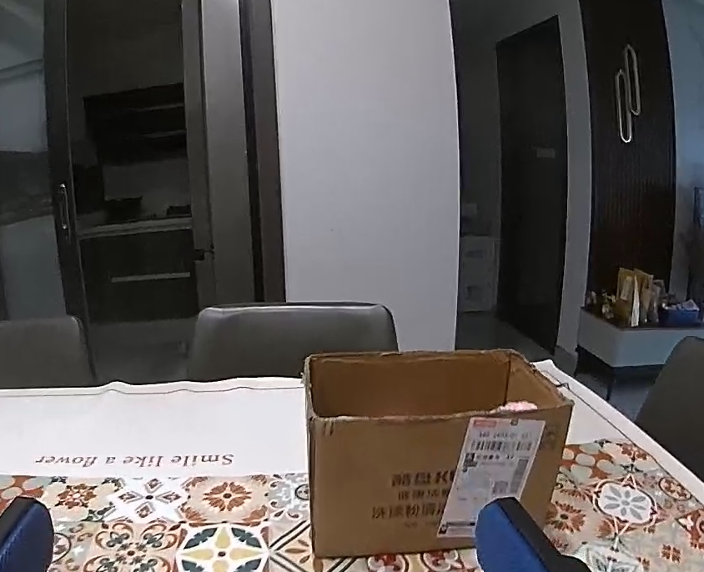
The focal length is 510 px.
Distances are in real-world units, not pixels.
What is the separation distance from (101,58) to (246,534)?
12.162 ft

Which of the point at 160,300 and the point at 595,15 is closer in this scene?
the point at 595,15

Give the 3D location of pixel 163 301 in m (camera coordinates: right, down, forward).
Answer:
(-1.293, 0.091, 3.380)

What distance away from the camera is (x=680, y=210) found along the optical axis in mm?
2644

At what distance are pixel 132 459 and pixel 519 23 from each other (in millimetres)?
3574

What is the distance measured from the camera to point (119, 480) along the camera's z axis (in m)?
0.53

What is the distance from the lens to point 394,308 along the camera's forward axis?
171.9 cm

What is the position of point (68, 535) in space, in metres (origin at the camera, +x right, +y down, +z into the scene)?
(-0.285, 0.252, 0.420)

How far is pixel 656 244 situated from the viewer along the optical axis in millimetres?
2667

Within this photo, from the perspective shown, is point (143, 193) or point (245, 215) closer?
point (245, 215)

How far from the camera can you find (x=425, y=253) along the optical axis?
1.70 meters

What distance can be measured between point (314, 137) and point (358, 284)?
1.614 feet

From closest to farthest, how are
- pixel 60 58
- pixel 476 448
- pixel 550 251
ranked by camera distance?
pixel 476 448
pixel 60 58
pixel 550 251

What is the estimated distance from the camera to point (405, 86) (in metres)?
1.57

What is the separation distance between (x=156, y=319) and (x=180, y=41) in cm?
202.1

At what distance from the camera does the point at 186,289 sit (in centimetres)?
338.7

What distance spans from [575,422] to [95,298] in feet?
11.11

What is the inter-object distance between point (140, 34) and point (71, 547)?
11.973 ft

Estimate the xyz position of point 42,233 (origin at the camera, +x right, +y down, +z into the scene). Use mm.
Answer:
(-1087, -221, 1586)

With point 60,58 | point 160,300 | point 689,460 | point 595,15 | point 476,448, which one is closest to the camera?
point 476,448

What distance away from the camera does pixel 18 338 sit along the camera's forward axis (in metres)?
0.81

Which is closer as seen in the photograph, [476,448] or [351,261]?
[476,448]

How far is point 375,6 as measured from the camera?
1.50m
